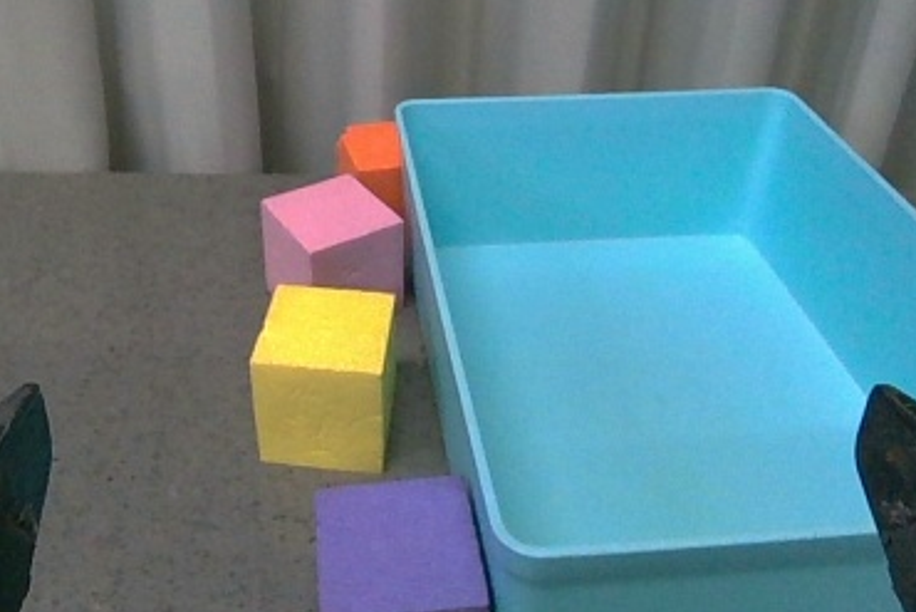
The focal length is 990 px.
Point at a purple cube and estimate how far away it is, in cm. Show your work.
Pixel: (404, 593)
Opposite edges: (321, 606), (486, 589)
Size in pixels = √((486 - 321)² + (606 - 589)²) = 166 px
Real size ≈ 5.7 cm
Depth = focal length × real size / size in pixels = 990 × 5.7 / 166 = 34.0 cm
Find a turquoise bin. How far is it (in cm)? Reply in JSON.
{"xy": [674, 283], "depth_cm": 59.4}
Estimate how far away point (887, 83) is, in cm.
67.8
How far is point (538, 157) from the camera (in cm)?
61.0
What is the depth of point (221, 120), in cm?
70.4
